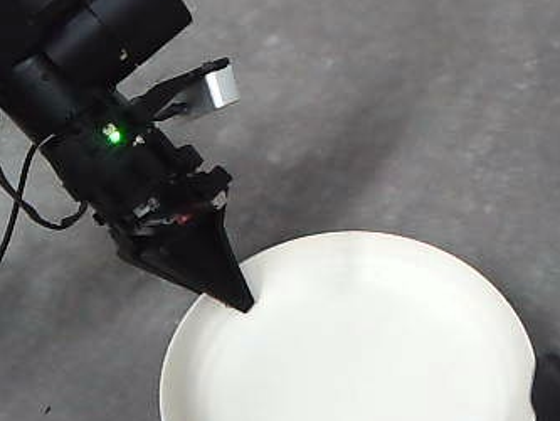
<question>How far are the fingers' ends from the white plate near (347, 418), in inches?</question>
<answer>about 12.5 in</answer>
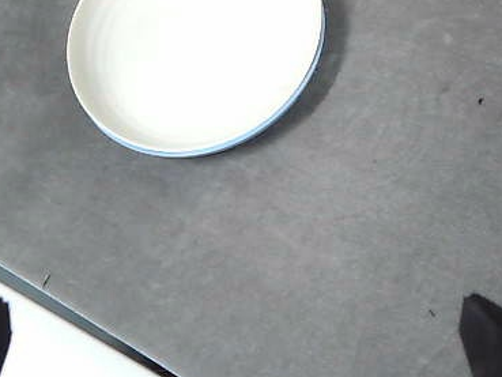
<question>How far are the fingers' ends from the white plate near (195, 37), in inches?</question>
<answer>about 15.5 in</answer>
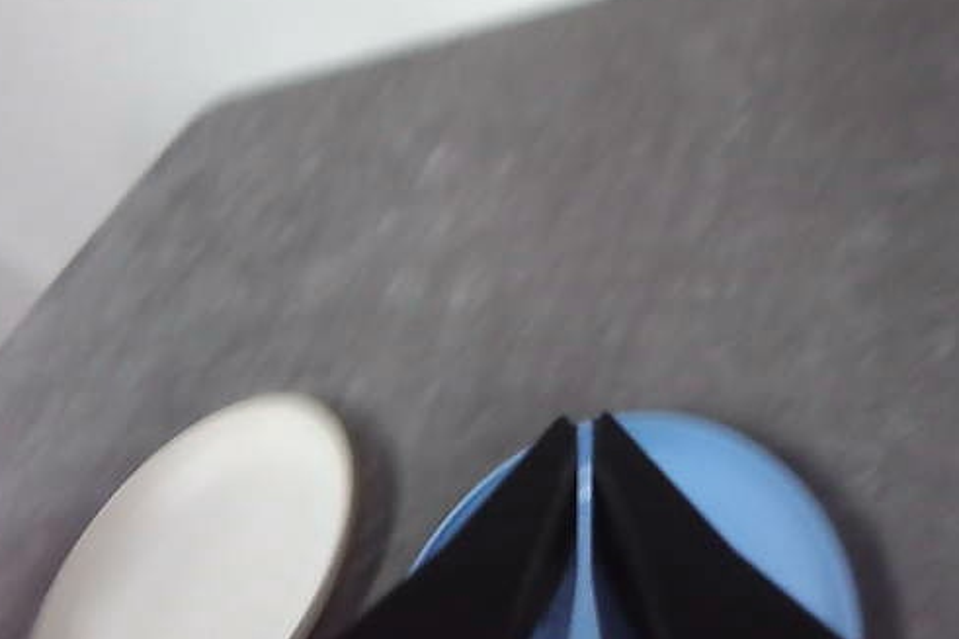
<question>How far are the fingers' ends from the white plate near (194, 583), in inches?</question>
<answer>about 17.4 in</answer>
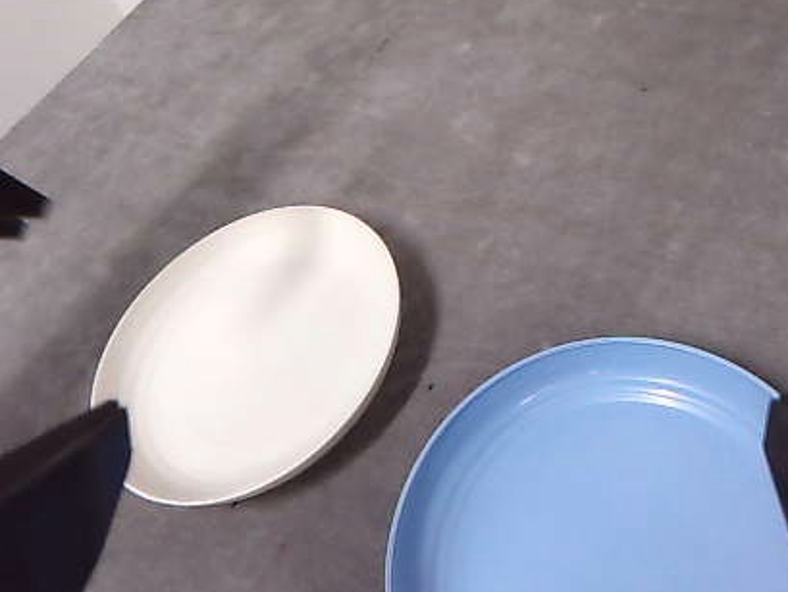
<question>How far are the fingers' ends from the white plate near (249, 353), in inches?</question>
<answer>about 16.9 in</answer>
